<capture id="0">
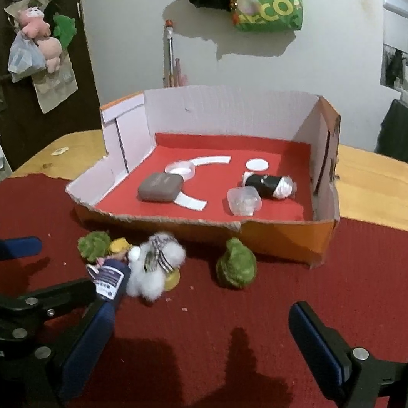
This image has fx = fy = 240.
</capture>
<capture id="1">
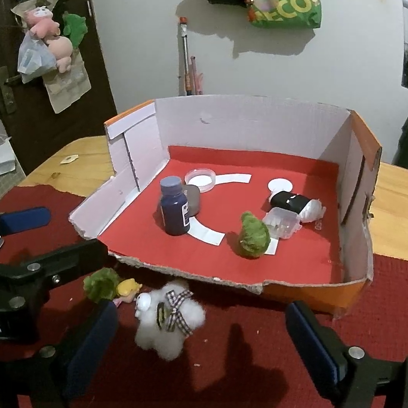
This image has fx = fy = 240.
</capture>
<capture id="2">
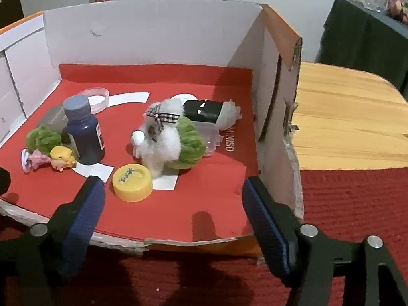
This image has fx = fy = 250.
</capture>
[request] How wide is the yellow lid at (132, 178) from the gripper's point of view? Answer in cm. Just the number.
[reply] 3.1
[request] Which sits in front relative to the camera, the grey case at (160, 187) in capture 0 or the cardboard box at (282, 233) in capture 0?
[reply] cardboard box
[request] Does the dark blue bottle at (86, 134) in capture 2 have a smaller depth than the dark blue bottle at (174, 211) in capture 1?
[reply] yes
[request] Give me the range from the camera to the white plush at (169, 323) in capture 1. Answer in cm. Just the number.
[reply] 15.7
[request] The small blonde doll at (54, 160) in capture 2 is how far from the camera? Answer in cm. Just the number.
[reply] 18.6
